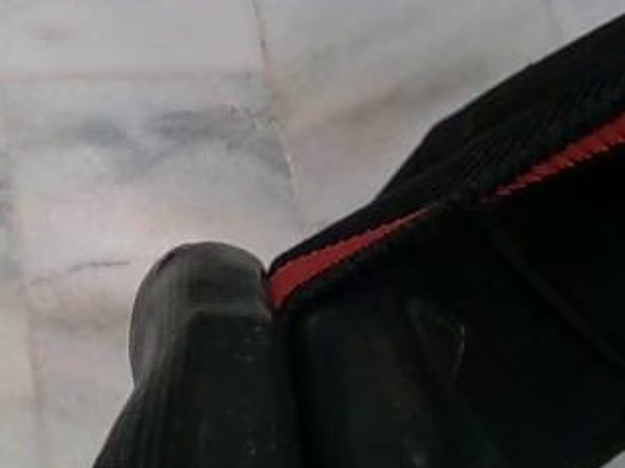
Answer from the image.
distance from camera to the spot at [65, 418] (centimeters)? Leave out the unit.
70.0
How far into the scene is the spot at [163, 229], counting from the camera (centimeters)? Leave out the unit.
77.8
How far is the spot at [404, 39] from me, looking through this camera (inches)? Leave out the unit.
35.1
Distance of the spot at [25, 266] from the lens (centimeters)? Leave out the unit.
74.9
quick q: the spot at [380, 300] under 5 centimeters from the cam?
No.
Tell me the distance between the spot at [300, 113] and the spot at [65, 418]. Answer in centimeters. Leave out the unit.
38.1
